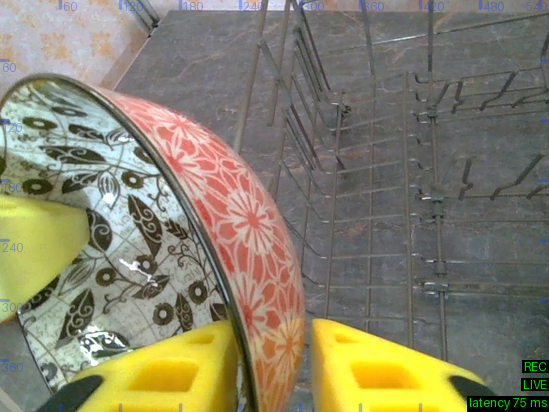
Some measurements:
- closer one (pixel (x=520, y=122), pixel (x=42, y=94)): Pixel (x=42, y=94)
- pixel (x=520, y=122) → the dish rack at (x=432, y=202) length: 13.3 centimetres
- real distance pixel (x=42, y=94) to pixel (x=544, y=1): 55.9 centimetres
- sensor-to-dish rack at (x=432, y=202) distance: 39.3 centimetres
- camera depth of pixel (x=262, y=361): 7.6 centimetres
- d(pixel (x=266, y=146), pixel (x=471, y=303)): 30.9 centimetres
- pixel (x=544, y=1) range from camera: 43.6 centimetres
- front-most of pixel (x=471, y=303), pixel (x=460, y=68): Pixel (x=471, y=303)
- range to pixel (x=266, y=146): 50.8 centimetres
